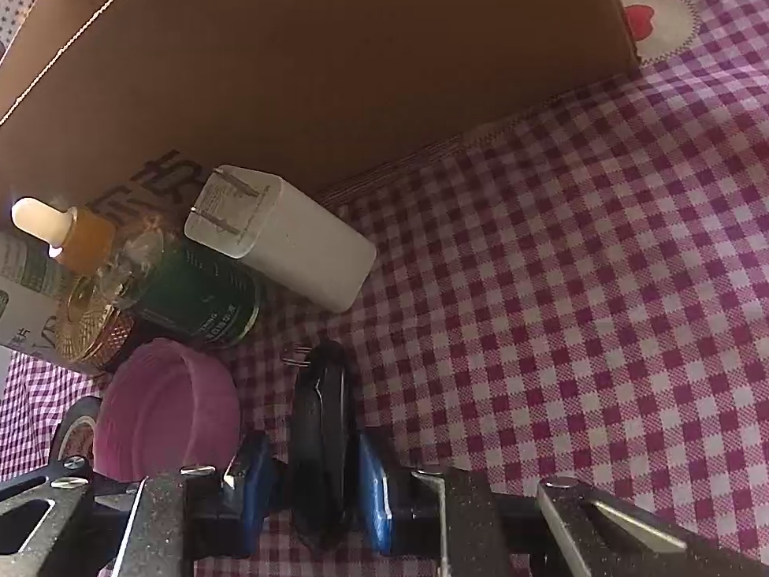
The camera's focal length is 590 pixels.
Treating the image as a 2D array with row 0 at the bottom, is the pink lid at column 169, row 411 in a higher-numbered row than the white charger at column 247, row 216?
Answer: no
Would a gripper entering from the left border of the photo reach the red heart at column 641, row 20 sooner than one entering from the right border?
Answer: no
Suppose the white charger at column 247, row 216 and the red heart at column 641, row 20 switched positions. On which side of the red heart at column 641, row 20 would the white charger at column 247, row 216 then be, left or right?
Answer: right
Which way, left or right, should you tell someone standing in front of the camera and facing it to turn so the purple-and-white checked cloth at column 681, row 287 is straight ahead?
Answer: left
